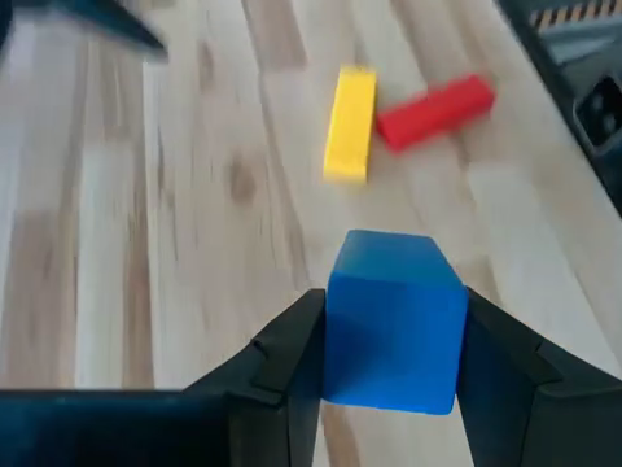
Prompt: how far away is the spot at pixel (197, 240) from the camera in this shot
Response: Estimated at 0.284 meters.

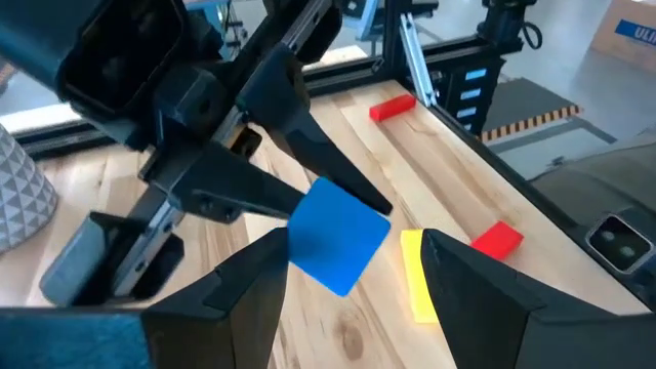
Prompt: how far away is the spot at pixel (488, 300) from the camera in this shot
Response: Estimated at 0.072 meters.

